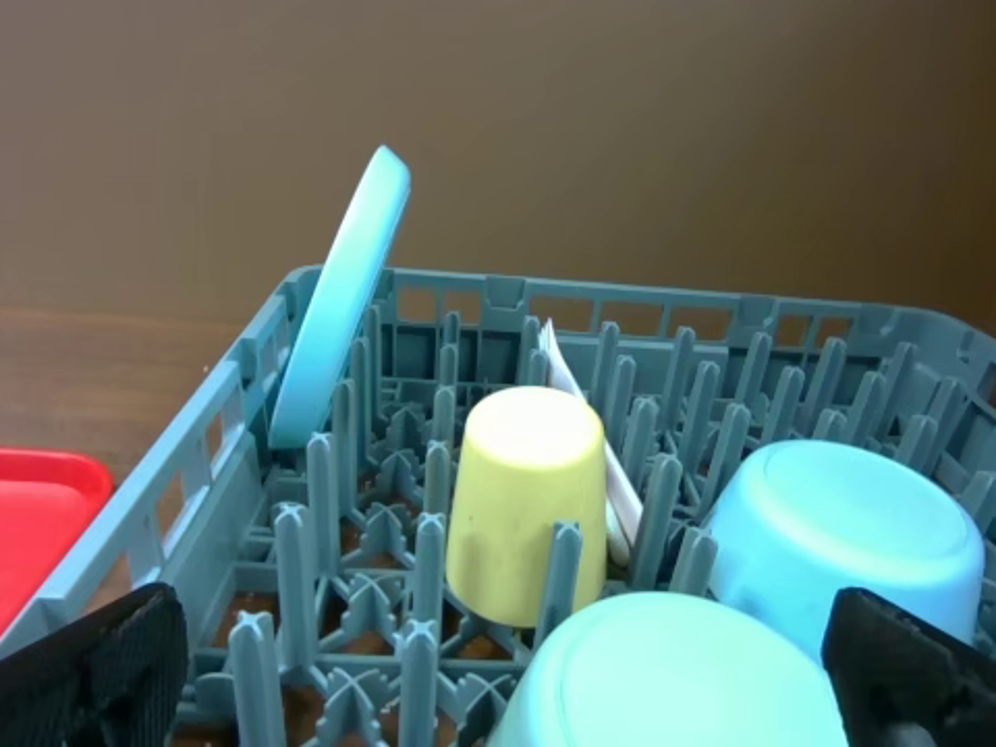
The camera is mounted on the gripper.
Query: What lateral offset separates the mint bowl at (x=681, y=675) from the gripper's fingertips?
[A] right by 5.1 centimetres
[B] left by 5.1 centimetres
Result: [A] right by 5.1 centimetres
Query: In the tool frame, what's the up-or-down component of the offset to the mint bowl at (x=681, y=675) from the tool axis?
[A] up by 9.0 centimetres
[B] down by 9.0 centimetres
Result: [B] down by 9.0 centimetres
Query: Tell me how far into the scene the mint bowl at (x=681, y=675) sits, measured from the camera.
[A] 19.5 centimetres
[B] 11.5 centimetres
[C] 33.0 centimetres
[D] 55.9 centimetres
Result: [A] 19.5 centimetres
